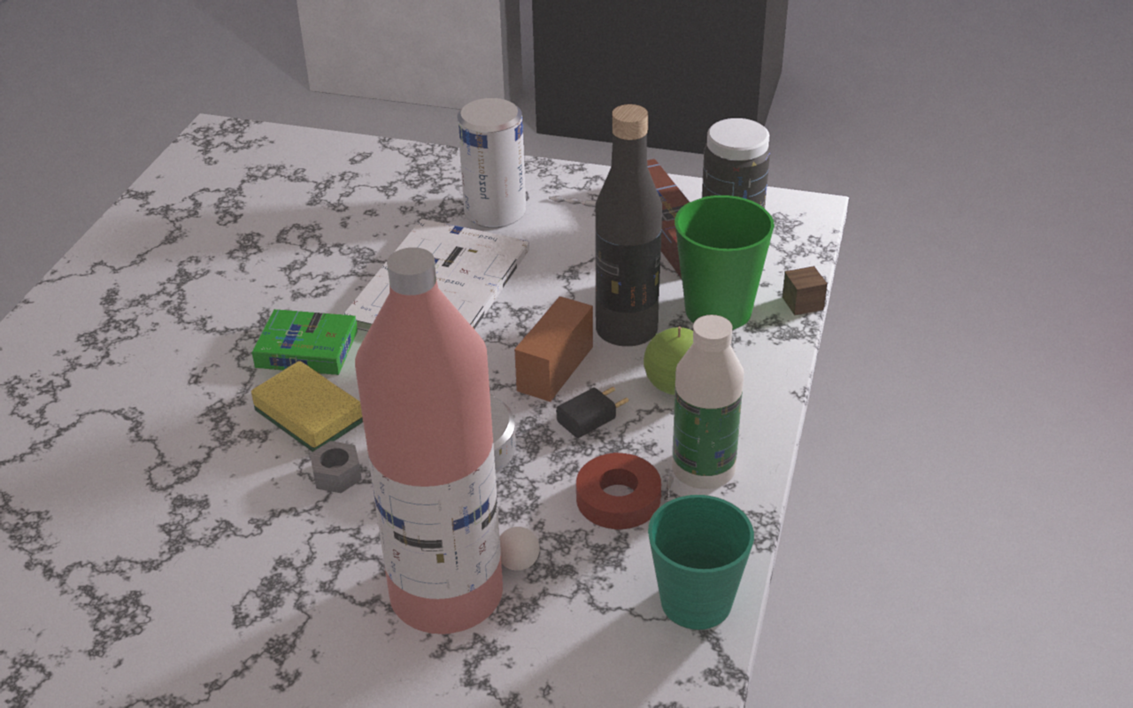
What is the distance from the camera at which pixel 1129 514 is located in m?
2.331

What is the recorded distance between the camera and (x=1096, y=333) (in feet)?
8.905

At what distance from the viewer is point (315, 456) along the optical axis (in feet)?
3.758

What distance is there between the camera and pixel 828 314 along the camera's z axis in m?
2.775

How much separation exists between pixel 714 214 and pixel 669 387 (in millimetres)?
196

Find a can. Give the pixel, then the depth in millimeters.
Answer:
(492,162), 1386 millimeters

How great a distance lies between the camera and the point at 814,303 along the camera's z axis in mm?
1314

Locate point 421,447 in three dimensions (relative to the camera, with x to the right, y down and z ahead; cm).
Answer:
(-9.6, 6.2, 90.2)

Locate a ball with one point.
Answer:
(519, 548)

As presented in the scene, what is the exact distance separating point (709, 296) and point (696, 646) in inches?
14.78

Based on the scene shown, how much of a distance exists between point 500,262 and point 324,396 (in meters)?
0.262

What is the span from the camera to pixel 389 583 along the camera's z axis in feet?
3.363

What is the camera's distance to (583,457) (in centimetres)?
116.9

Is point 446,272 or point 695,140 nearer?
point 446,272

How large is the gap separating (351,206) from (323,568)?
1.709ft

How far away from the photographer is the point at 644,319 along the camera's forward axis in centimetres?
127.0

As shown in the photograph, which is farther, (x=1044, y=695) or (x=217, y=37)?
(x=217, y=37)

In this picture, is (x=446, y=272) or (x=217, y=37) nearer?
(x=446, y=272)

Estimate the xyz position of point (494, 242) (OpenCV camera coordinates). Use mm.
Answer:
(-74, -114, 1400)
